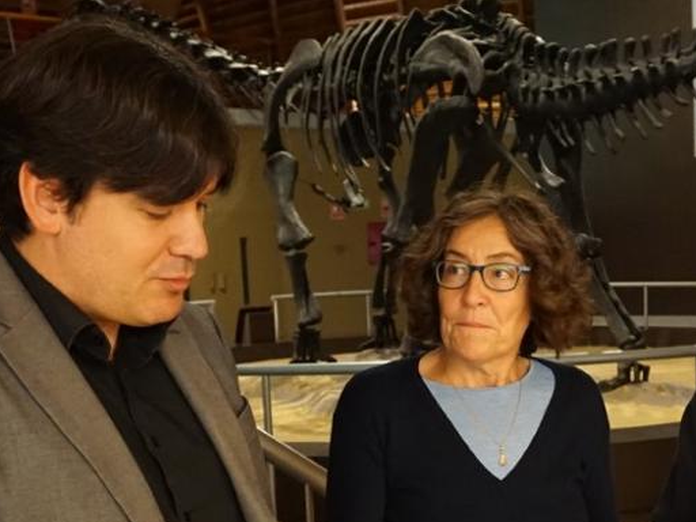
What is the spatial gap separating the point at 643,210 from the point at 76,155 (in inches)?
577

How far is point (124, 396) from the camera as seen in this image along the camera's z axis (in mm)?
1330

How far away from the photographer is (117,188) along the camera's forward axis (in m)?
1.17

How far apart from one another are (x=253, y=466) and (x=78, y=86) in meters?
0.58

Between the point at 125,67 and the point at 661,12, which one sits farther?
the point at 661,12

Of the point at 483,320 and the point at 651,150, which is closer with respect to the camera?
the point at 483,320

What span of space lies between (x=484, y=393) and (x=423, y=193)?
5080 mm

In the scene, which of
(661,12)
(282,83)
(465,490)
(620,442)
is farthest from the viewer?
(661,12)

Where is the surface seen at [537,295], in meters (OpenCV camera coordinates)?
(0.34, 0.06, 1.83)

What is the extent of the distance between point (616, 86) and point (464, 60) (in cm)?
96

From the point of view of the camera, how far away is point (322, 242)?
55.0 ft

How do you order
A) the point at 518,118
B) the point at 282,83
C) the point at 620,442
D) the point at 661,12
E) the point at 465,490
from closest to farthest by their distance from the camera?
1. the point at 465,490
2. the point at 620,442
3. the point at 518,118
4. the point at 282,83
5. the point at 661,12

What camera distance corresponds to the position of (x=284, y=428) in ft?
18.9

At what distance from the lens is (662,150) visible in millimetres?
14746

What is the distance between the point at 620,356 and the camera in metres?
4.26

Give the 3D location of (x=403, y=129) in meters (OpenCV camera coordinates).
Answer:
(0.46, -1.05, 8.36)

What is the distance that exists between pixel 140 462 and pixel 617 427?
4.06m

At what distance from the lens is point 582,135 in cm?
647

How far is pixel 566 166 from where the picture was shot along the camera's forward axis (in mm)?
6618

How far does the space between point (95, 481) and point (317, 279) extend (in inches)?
623

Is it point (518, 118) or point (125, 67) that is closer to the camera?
point (125, 67)

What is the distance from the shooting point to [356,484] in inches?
67.9

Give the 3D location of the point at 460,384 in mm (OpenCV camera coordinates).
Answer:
(201, 220, 1811)
